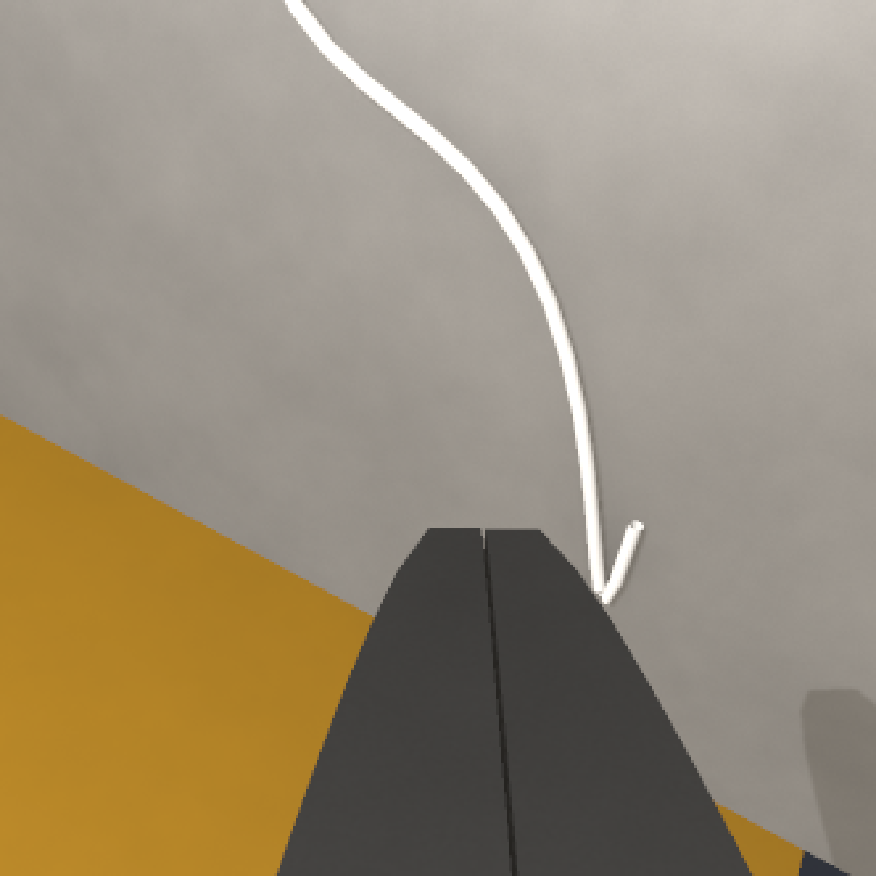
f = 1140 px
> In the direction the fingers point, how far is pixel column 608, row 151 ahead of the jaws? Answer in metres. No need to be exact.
0.20 metres
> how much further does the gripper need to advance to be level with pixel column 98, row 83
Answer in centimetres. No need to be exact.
27 centimetres
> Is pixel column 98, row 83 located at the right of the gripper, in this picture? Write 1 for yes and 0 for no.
0
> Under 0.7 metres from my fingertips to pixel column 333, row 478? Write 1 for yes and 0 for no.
1
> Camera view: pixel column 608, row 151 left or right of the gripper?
Right
